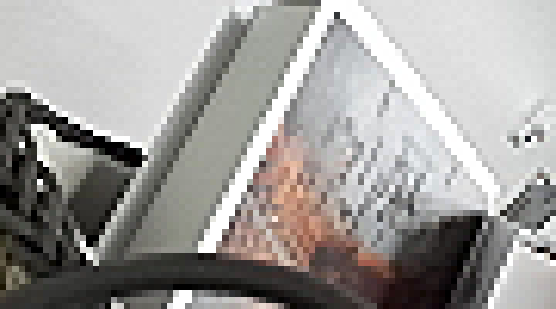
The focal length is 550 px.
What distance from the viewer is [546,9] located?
1.104m

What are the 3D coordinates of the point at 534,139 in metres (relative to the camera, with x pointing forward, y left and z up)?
(1.399, -0.658, 0.039)

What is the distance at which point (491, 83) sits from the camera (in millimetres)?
1151

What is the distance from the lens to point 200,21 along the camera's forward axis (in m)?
0.674

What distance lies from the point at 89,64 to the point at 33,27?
3.00 inches

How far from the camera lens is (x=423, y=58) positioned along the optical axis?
965mm

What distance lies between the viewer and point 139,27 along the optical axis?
63.1 cm

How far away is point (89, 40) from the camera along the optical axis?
605mm

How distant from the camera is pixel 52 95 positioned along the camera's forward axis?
62.3 centimetres

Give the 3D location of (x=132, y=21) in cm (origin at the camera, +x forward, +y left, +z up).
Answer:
(62.2, 16.1, 14.8)

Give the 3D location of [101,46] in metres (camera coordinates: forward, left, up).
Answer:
(0.619, 0.194, 0.120)

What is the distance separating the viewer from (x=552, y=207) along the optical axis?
74.12 inches

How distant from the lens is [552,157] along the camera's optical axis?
160.5 cm
